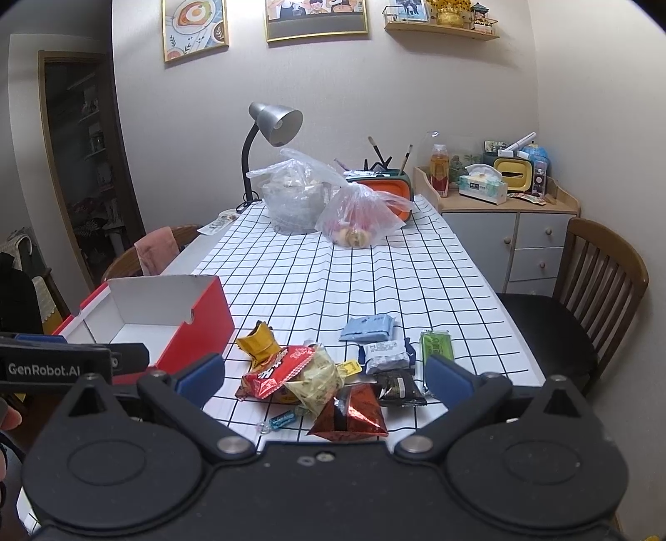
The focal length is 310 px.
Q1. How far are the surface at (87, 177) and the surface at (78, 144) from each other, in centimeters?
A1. Approx. 42.6 cm.

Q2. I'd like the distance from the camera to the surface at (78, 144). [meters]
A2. Approx. 2.355 m.

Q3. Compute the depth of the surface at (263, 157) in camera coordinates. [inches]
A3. Approx. 45.3 in.

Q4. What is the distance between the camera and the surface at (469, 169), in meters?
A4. Approx. 0.976 m.

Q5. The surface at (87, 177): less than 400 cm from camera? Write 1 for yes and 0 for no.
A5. 1

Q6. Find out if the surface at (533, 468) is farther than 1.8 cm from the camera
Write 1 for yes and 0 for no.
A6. 1

